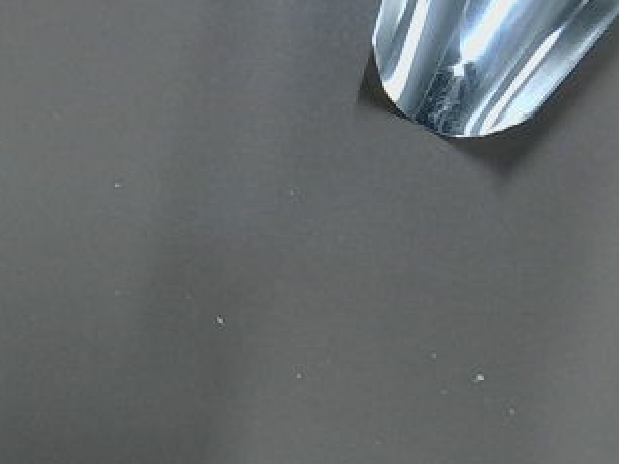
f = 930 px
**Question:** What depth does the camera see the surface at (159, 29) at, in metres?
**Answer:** The surface at (159, 29) sits 0.384 meters from the camera.

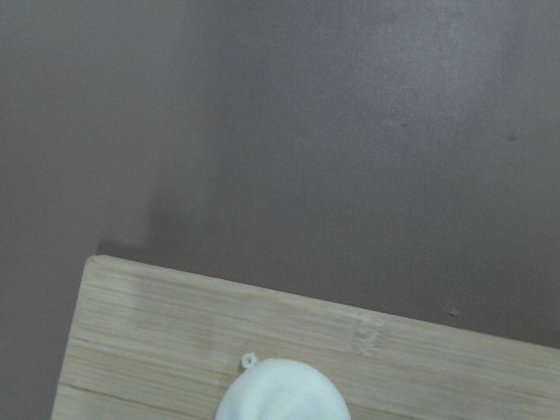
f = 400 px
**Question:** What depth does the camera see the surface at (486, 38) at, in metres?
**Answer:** The surface at (486, 38) sits 0.217 meters from the camera.

